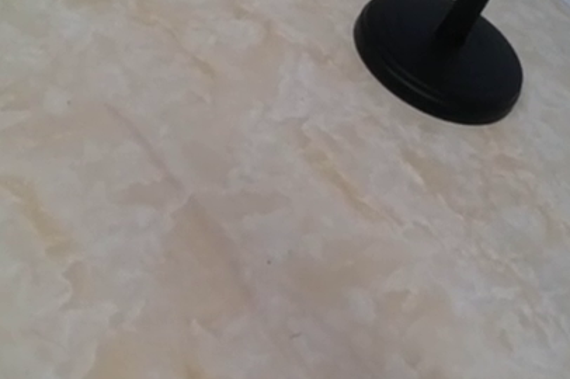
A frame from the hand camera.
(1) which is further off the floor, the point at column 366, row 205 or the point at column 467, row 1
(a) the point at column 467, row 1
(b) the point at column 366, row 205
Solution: a
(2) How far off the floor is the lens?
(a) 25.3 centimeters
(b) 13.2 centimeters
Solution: a
